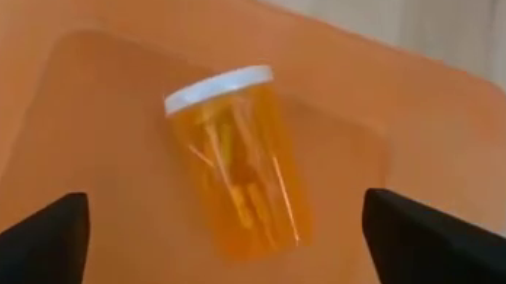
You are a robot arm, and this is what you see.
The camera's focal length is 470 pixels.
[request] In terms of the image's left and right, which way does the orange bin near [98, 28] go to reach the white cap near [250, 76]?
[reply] right
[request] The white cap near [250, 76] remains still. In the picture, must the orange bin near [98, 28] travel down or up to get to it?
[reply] down
